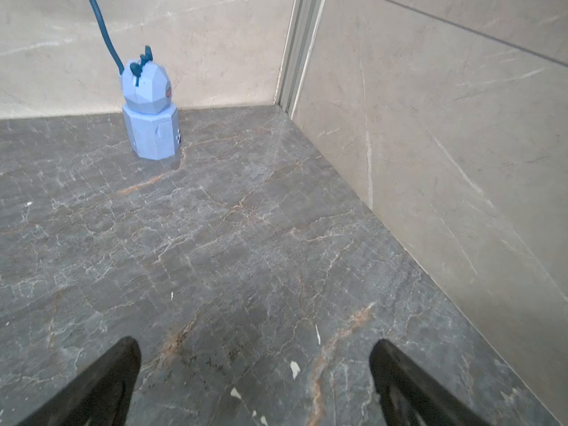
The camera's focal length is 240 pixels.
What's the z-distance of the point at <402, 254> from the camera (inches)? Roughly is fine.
~12 inches

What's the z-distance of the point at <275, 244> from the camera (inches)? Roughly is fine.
~10 inches

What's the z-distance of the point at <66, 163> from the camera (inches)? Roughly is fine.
~10 inches

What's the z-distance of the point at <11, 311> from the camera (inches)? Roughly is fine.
~6 inches

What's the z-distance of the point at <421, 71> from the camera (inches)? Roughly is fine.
~12 inches

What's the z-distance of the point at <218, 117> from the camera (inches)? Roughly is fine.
~15 inches

